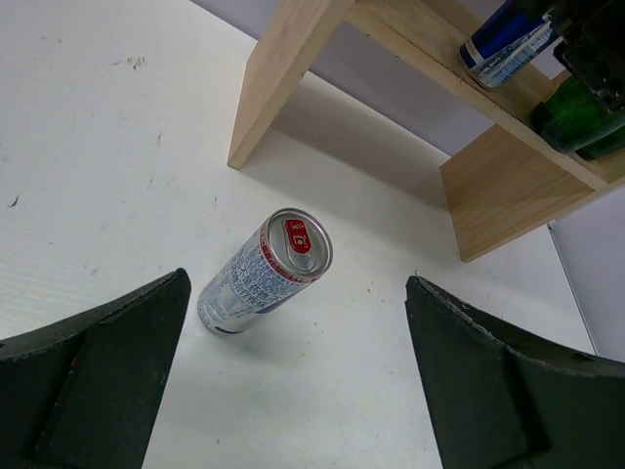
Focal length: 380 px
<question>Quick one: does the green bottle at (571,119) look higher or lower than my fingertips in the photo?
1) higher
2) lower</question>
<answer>1)</answer>
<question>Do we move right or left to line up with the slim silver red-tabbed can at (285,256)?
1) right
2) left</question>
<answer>2)</answer>
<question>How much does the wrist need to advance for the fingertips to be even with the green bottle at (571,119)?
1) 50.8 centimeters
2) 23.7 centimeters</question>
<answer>2)</answer>
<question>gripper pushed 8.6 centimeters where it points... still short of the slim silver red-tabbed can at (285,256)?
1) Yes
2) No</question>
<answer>2)</answer>
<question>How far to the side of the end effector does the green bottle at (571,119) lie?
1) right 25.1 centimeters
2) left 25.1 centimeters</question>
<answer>1)</answer>
